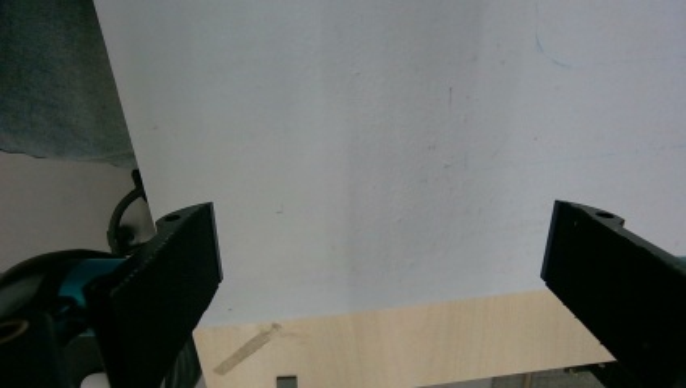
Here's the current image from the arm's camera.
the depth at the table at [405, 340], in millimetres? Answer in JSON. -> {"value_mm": 353}
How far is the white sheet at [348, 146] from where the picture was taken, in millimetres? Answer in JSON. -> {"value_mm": 268}
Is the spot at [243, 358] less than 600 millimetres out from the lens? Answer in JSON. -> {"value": true}
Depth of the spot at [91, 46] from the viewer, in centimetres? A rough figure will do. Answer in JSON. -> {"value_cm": 31}
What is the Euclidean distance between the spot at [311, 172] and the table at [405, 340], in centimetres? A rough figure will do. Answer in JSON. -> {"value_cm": 20}
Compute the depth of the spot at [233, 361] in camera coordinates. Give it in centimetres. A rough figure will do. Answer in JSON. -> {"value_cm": 34}
